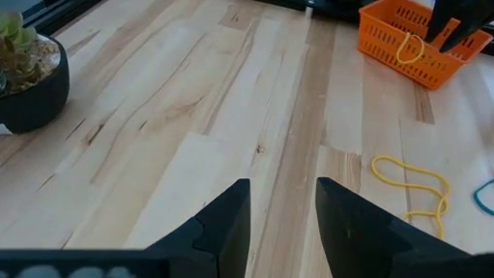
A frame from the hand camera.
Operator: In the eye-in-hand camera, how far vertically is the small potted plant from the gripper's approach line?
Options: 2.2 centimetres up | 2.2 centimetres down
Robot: 2.2 centimetres up
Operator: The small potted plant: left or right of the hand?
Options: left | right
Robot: left
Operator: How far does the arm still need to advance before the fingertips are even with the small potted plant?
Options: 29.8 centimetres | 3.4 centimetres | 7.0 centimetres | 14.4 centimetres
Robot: 14.4 centimetres
